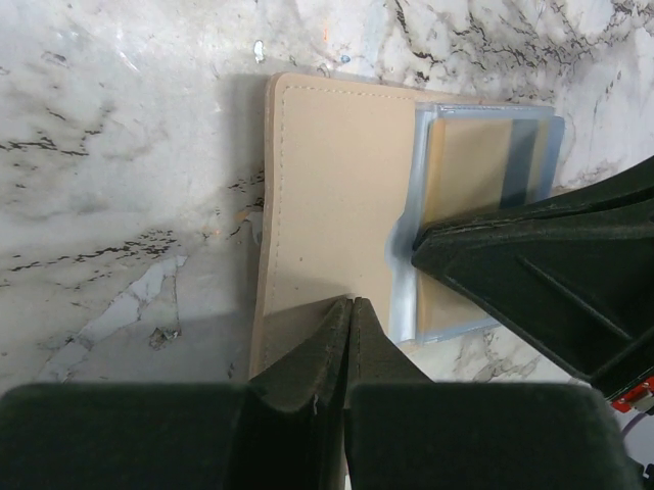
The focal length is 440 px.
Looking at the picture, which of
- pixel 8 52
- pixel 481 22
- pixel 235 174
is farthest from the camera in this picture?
pixel 481 22

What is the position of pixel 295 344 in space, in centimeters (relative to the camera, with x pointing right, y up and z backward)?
(-0.9, -3.0, -13.6)

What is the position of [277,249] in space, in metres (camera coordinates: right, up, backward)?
(-0.013, -0.001, -0.124)

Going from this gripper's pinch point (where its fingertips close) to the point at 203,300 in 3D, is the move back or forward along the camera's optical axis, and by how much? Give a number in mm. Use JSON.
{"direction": "back", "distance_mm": 29}

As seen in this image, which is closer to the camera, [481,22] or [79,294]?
[79,294]

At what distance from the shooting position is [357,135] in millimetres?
132

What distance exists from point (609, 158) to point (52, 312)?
326 millimetres

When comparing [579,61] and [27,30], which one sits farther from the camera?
[579,61]

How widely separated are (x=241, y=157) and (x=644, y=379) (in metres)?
0.146

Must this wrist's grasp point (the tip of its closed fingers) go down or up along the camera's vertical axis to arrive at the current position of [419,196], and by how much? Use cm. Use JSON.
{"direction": "up", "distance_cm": 3.8}

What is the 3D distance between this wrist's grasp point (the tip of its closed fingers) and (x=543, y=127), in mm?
115

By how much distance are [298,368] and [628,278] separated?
124 mm

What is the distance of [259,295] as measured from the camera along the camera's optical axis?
0.126 m

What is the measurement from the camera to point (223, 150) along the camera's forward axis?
11.2cm

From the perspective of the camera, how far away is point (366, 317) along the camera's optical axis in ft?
0.391

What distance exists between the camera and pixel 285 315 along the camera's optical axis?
5.17 inches

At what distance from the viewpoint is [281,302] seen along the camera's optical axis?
12.9cm

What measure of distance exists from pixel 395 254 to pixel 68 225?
0.100 meters

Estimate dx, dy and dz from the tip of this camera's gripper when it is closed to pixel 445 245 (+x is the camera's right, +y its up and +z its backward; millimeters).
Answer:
(33, 20, -3)

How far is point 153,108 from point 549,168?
0.167 meters

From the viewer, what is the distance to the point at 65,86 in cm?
8.9

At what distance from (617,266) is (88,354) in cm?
15.8

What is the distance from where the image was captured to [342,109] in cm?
12.6

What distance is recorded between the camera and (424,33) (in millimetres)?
145

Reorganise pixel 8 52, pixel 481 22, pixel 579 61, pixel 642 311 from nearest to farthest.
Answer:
pixel 8 52 < pixel 642 311 < pixel 481 22 < pixel 579 61

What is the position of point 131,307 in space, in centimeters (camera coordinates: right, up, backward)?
(-4.5, -1.5, -10.8)

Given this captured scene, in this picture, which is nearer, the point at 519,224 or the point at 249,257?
the point at 249,257
